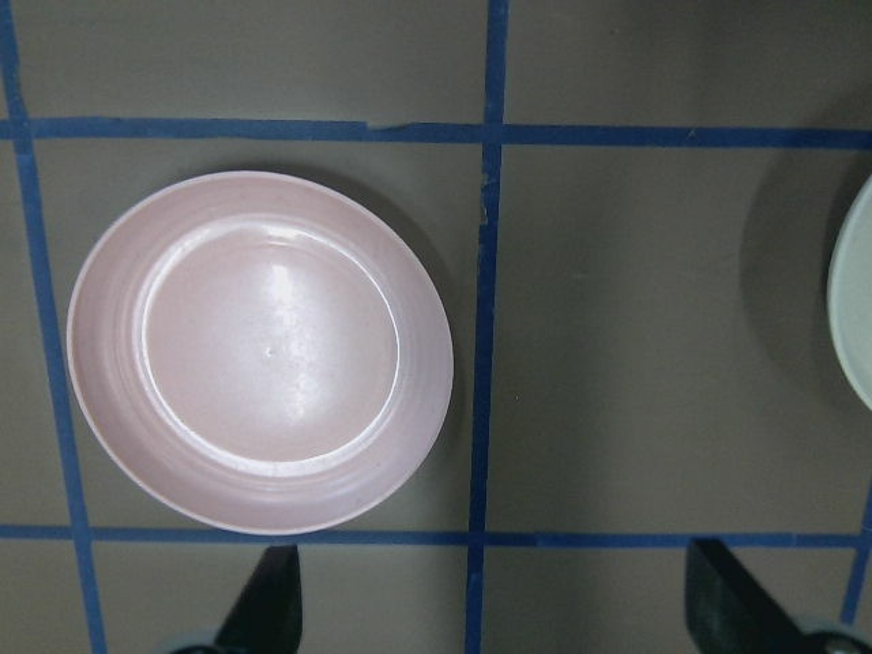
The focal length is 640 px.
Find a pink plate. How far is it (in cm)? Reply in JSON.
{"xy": [259, 339], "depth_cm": 35.9}
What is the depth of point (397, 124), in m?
0.323
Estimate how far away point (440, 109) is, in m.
0.321
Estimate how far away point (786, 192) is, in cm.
33.4
